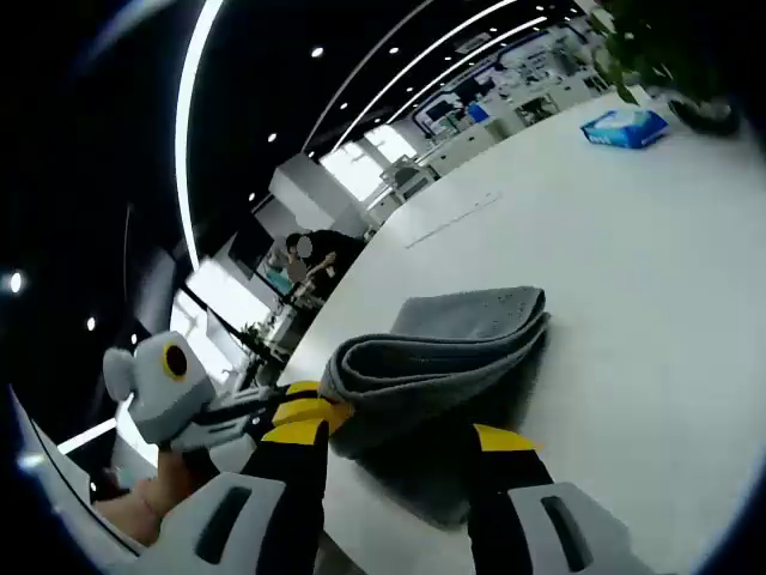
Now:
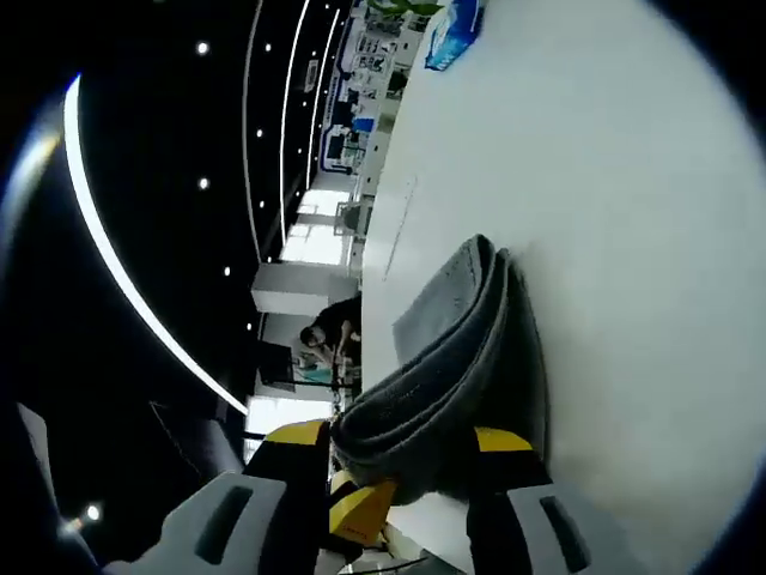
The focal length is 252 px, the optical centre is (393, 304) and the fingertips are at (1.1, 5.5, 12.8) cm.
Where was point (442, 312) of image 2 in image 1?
[478, 320]
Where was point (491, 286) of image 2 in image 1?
[526, 332]
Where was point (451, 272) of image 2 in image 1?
[503, 299]
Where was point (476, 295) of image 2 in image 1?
[515, 330]
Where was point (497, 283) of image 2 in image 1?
[530, 333]
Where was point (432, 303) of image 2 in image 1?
[471, 308]
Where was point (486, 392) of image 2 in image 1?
[473, 397]
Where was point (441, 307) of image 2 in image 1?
[478, 316]
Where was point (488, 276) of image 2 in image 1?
[530, 323]
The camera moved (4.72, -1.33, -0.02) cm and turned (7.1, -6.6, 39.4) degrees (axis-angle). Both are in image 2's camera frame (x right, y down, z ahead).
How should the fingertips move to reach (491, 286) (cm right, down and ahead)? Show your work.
Same point in image 1: (526, 332)
Lens distortion: too large to triangulate
Depth by eye ≈ 13.6 cm
Right of the camera ≈ 5.6 cm
Down from the camera ≈ -1.0 cm
Offset = (right, down, depth) - fingertips = (5.6, -1.0, 13.6) - (1.1, 5.5, 12.8) = (4.5, -6.5, 0.8) cm
Between the fingers? no
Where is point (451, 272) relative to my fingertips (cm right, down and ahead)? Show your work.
Same point in image 1: (503, 299)
Lens distortion: small
With the camera's turn undone = (503, 299) rotated by (-7.1, 6.6, -39.4) degrees = (516, 247)
Disparity in x = 516 - 451 = 65 px
Pixels from centre = 516 - 393 = 123 px
Depth = (focal length · move right - pixels from centre · move ahead) / disparity = (252 · 4.72 - 123 · (-0.02)) / 65 = (1189.44 - (-2.46)) / 65 = 1191.9 / 65 = 18.3 cm
Right of the camera ≈ 4.4 cm
Down from the camera ≈ -2.3 cm
Offset = (right, down, depth) - fingertips = (4.4, -2.3, 18.3) - (1.1, 5.5, 12.8) = (3.3, -7.8, 5.5) cm
Between the fingers? no
